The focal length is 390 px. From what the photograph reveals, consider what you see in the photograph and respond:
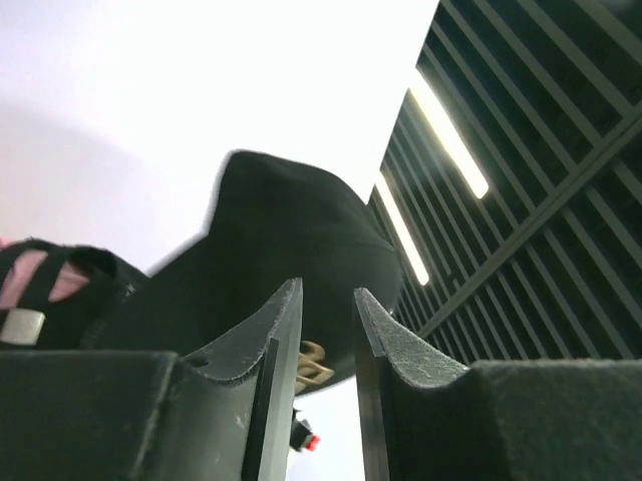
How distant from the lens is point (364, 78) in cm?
65.6

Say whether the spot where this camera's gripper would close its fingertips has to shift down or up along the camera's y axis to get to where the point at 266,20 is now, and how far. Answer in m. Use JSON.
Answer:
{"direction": "up", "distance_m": 0.318}

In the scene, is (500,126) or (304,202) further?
(500,126)

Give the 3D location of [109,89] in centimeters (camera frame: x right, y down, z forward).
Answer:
(-29.9, -21.3, 53.3)

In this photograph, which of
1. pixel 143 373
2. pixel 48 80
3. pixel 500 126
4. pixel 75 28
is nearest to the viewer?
pixel 143 373

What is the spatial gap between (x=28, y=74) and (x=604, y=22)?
72.69 inches

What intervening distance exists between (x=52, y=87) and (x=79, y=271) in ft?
1.130

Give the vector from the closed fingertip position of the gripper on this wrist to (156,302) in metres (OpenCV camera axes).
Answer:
(-0.097, 0.015, 0.076)

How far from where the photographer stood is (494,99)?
202.6 centimetres

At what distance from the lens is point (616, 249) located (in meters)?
1.554

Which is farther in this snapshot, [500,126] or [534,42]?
[500,126]

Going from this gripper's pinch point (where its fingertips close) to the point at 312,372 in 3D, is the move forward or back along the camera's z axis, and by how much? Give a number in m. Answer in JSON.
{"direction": "forward", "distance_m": 0.096}

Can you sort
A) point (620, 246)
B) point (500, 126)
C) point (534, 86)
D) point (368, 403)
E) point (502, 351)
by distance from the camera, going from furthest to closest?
point (502, 351), point (500, 126), point (534, 86), point (620, 246), point (368, 403)

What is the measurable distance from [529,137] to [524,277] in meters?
0.706

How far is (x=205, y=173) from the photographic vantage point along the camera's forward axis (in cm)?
73.3

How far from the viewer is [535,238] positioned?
191.9 centimetres

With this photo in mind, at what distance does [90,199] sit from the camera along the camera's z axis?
0.699 meters

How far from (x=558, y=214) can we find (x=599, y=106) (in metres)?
0.468

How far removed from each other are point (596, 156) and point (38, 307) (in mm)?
1804

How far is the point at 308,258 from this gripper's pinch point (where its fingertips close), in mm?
91

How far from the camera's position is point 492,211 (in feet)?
7.189

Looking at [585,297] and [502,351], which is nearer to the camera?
[585,297]

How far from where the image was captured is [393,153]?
3155 mm

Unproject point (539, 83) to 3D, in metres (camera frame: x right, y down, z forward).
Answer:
(0.983, -0.745, 1.796)

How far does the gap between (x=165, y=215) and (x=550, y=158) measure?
5.639 ft

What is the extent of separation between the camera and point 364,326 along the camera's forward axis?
4.06 inches

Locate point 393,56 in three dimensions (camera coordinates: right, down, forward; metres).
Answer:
(0.109, -0.306, 0.635)
